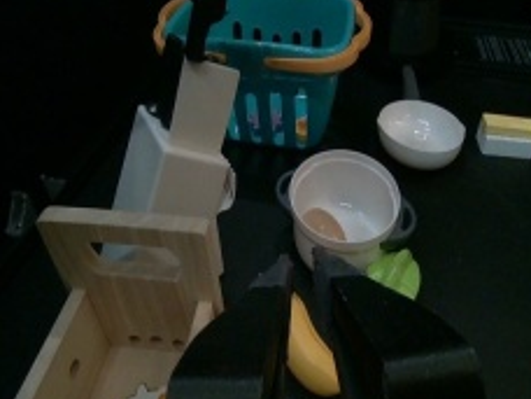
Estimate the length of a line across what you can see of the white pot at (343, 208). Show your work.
Real span ≈ 11.2 cm
Edges: (292, 211), (401, 211)
Apparent span = 401 - 292 = 109 px
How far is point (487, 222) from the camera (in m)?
0.435
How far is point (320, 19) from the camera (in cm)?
55.1
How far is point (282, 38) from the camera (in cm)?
57.4
